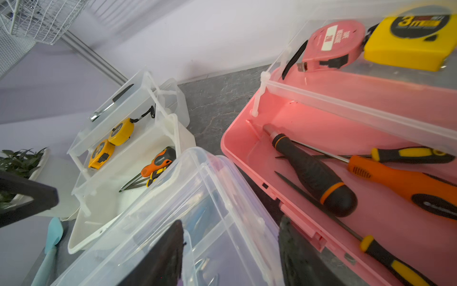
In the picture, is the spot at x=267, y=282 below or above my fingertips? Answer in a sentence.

The spot at x=267, y=282 appears below the fingertips in the picture.

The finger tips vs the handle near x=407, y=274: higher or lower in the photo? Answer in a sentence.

In the photo, the finger tips appear higher than the handle near x=407, y=274.

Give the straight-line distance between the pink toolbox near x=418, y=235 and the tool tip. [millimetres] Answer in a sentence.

The pink toolbox sits 187 mm from the gripper's fingertips.

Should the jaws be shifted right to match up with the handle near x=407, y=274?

Yes

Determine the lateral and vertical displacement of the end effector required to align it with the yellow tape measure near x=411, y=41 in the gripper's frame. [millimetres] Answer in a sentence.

To line the gripper up with the yellow tape measure near x=411, y=41 in its own frame, it should move 153 mm to the right and 97 mm up.

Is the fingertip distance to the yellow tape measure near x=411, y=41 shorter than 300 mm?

Yes

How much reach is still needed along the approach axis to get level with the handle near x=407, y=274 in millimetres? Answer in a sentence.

Looking down the gripper's axis, the fingertips are behind the handle near x=407, y=274 by 10 mm.

